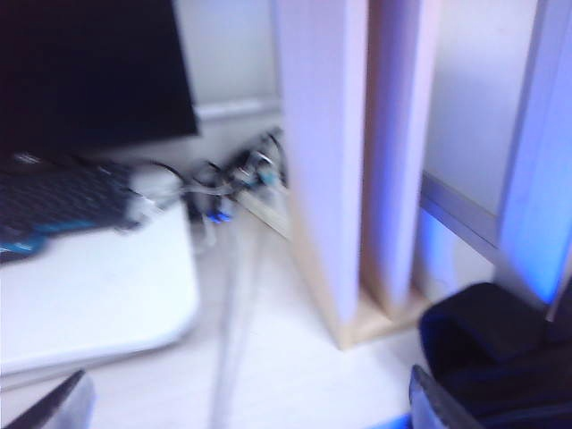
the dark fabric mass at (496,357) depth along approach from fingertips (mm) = 145
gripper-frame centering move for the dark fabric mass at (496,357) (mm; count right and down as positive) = 159, 170
